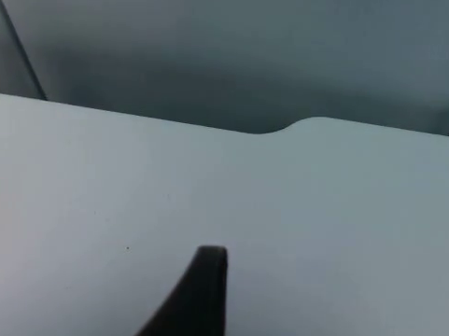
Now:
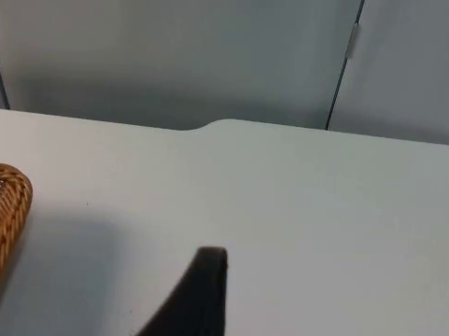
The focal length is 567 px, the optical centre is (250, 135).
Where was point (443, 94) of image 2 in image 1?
out of view
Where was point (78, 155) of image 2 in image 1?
[115, 172]
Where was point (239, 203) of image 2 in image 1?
[332, 256]
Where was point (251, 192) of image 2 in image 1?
[350, 240]
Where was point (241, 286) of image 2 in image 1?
out of view
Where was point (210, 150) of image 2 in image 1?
[292, 168]
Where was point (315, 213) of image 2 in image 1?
[442, 278]
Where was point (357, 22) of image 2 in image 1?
out of view
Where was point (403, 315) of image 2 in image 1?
out of view
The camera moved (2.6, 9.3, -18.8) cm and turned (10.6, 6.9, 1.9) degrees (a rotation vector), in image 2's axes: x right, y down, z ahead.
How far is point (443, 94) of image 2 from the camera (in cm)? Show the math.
Same point in image 1: out of view, so can't triangulate
Depth by eye ≈ 65.6 cm
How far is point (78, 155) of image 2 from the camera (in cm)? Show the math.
Same point in image 1: (115, 172)
Lens distortion: small
Without the rotation = (115, 172) rotated by (-10.6, -6.9, -1.9) degrees = (38, 290)
Shift in y = 290 - 155 = 135 px
Pixels from centre = 290 - 135 = 155 px
Depth = (focal length · move down - pixels from centre · move ahead) / shift = (567 · 9.3 - 155 · (-18.8)) / 135 = (5273.1 - (-2914)) / 135 = 8187.1 / 135 = 60.6 cm
